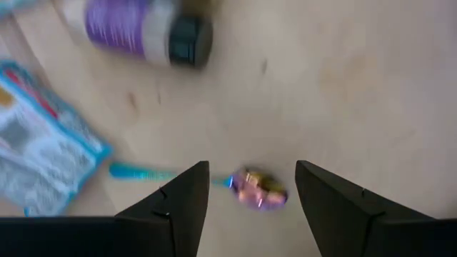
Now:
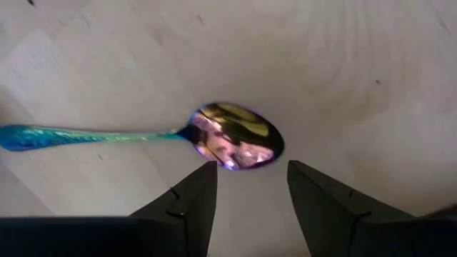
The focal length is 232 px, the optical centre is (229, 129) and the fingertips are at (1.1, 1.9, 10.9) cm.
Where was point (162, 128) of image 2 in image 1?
[216, 177]
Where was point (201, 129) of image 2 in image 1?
[240, 181]
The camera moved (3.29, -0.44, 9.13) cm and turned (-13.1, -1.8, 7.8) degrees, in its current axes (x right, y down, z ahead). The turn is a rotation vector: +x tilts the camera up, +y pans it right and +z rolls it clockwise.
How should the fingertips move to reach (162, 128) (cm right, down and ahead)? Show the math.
Same point in image 1: (216, 177)
Lens distortion: small
With the camera's turn undone = (216, 177) rotated by (13.1, 1.8, -7.8) degrees = (226, 124)
Shift in x = 226 - 162 = 64 px
Pixels from centre = 226 - 229 = -3 px
Depth = (focal length * move right - pixels from centre * move ahead) / shift = (232 * 3.29 - (-3) * 9.13) / 64 = (763.28 - (-27.39)) / 64 = 790.67 / 64 = 12.4 cm
Right of the camera = (x - centre x) * depth / focal length = (162 - 229) * 12.4 / 232 = -3.6 cm
Down from the camera = (y - centre y) * depth / focal length = (128 - 129) * 12.4 / 232 = -0.1 cm
From the fingertips = (right, down, depth) - fingertips = (-3.6, -0.1, 12.4) - (1.1, 1.9, 10.9) = (-4.7, -2.0, 1.5) cm
Between the fingers? no
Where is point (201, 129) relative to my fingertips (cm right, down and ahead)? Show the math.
Same point in image 1: (240, 181)
Lens distortion: small
With the camera's turn undone = (240, 181) rotated by (13.1, 1.8, -7.8) degrees = (250, 125)
Shift in x = 250 - 201 = 49 px
Pixels from centre = 250 - 229 = 21 px
Depth = (focal length * move right - pixels from centre * move ahead) / shift = (232 * 3.29 - 21 * 9.13) / 49 = (763.28 - 191.73) / 49 = 571.55 / 49 = 11.7 cm
Right of the camera = (x - centre x) * depth / focal length = (201 - 229) * 11.7 / 232 = -1.4 cm
Down from the camera = (y - centre y) * depth / focal length = (129 - 129) * 11.7 / 232 = 0.0 cm
From the fingertips = (right, down, depth) - fingertips = (-1.4, 0.0, 11.7) - (1.1, 1.9, 10.9) = (-2.5, -1.9, 0.8) cm
Between the fingers? maybe
